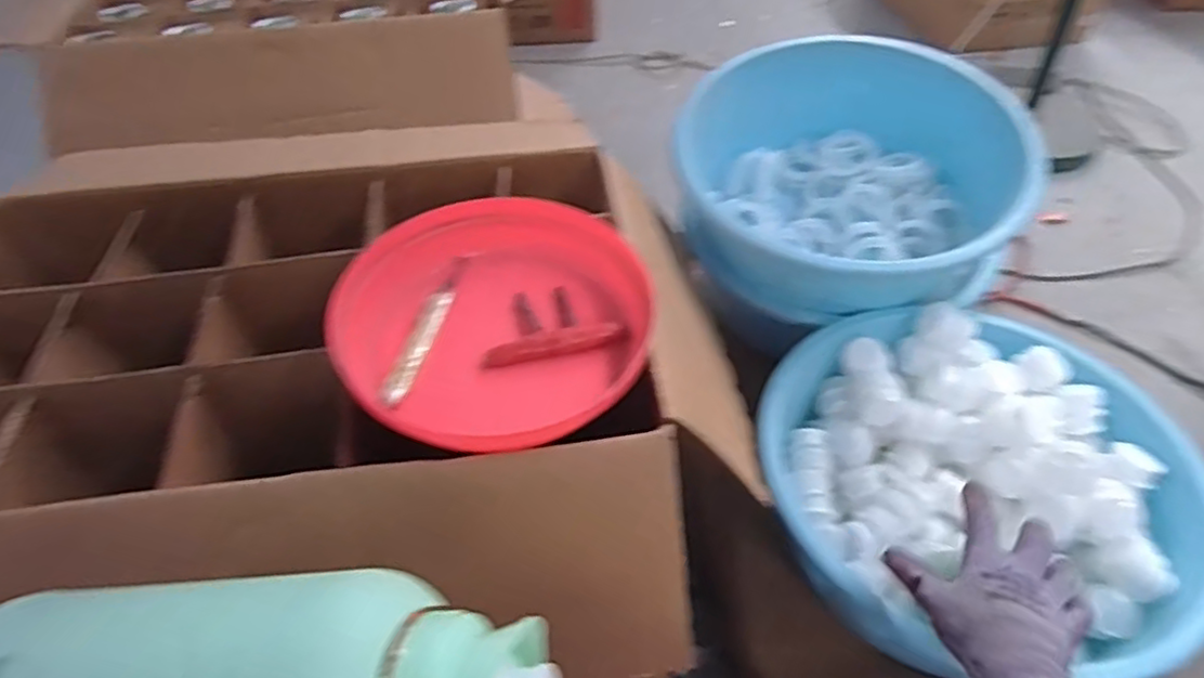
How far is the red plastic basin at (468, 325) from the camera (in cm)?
55.5
